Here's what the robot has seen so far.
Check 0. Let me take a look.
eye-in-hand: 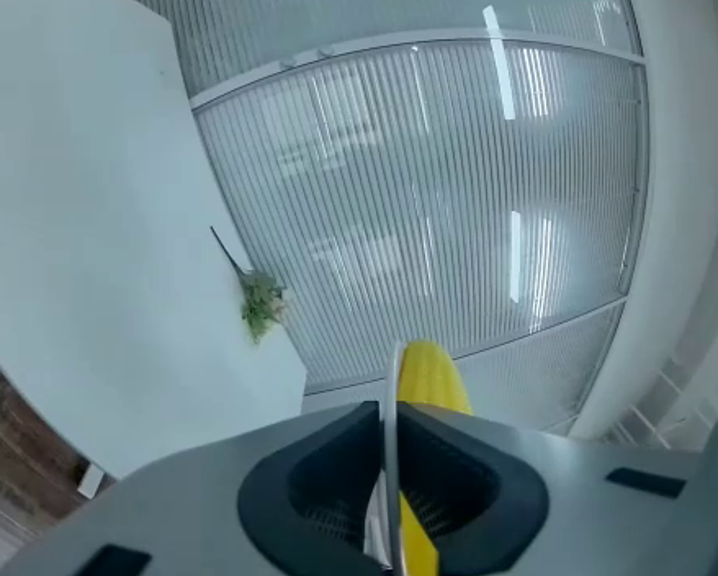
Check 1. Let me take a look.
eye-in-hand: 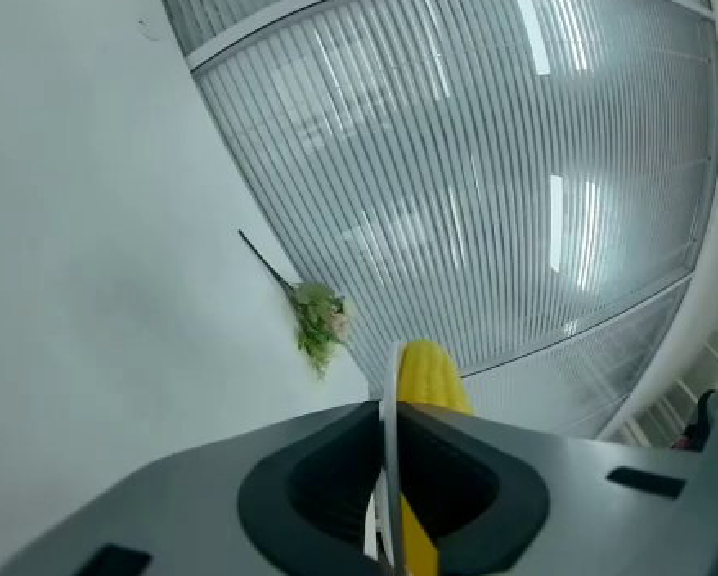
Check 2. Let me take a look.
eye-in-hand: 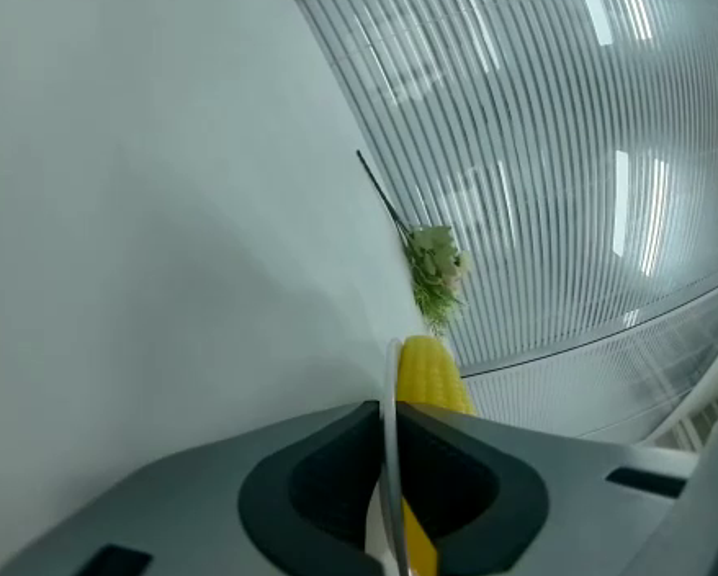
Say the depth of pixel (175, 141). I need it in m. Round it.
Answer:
roughly 0.08m
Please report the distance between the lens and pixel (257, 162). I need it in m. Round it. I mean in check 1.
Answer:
roughly 0.45m
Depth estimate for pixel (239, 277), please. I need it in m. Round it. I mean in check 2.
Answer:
roughly 0.10m
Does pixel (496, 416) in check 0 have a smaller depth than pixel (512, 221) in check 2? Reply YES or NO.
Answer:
NO
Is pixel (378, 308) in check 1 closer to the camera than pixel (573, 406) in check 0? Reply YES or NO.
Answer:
YES
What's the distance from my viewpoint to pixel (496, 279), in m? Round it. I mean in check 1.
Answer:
roughly 0.61m
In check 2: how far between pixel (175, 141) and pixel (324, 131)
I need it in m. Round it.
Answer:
roughly 0.19m
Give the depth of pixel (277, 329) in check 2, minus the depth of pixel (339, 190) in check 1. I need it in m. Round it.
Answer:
-0.38m
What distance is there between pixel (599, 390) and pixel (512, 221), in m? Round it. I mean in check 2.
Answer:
roughly 1.02m
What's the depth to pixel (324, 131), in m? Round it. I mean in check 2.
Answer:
roughly 0.23m
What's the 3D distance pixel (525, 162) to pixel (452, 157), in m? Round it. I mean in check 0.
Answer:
roughly 0.25m
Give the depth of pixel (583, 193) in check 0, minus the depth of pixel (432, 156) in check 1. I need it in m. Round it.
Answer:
0.19m
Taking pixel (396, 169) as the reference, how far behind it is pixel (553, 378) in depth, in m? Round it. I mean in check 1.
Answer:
roughly 0.42m
